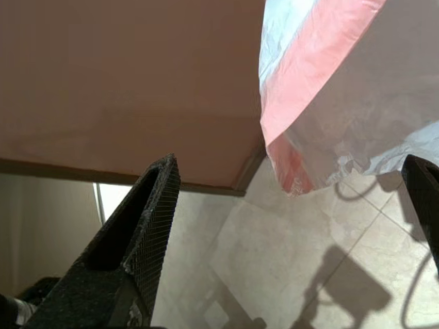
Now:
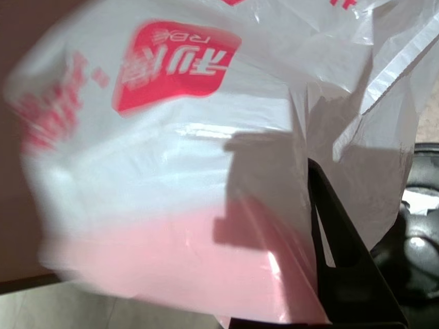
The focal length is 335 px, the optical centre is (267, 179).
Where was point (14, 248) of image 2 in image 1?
[158, 149]
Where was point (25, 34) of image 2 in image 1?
out of view
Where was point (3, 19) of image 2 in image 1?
out of view
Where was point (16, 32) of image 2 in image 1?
out of view
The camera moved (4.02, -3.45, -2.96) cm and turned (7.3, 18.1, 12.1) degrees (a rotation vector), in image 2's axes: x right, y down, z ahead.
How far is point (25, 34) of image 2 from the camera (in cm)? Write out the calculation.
Match in image 1: out of view, so can't triangulate
Depth ~ 45.3 cm
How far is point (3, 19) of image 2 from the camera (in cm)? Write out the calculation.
Match in image 1: out of view, so can't triangulate
Depth ~ 42.7 cm
